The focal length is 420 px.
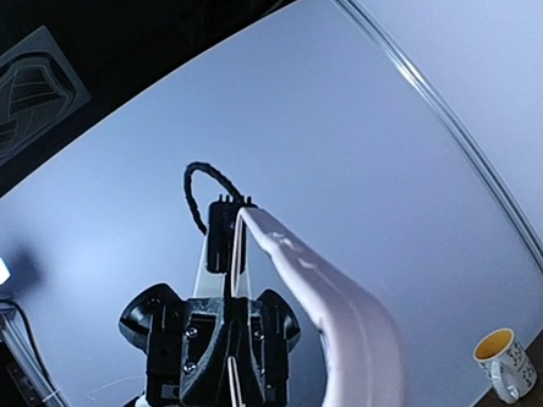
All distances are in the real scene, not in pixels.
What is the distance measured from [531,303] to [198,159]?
0.825m

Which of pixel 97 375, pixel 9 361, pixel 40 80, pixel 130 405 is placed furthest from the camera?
pixel 40 80

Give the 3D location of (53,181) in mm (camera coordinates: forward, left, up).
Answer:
(752, 436, 44)

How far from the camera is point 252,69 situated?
2.776 ft

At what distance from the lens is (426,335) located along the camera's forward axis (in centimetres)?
78.9

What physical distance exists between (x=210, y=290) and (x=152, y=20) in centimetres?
265.2

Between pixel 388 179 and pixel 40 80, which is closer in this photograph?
pixel 388 179

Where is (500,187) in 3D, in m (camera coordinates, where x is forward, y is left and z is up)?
(0.852, -0.525, 0.036)

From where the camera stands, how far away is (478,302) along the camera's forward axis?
0.818 meters

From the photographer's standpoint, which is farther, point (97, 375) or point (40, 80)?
point (40, 80)

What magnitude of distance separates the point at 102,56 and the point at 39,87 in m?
0.493

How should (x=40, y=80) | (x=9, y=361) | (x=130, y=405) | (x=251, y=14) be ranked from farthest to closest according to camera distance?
(x=251, y=14) > (x=40, y=80) > (x=9, y=361) > (x=130, y=405)

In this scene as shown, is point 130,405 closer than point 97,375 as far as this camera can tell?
Yes

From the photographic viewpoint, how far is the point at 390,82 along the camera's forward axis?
2.904ft

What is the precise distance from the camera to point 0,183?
2621mm

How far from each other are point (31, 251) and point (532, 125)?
39.69 inches

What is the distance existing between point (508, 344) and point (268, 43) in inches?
30.96

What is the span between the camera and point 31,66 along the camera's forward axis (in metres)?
1.925

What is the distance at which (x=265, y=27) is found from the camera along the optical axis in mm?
871

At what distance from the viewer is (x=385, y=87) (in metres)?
0.881

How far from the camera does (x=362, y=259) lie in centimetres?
80.1

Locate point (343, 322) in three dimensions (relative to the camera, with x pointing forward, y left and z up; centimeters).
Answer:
(5.6, -1.0, -1.7)

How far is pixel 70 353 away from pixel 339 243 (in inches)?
22.34
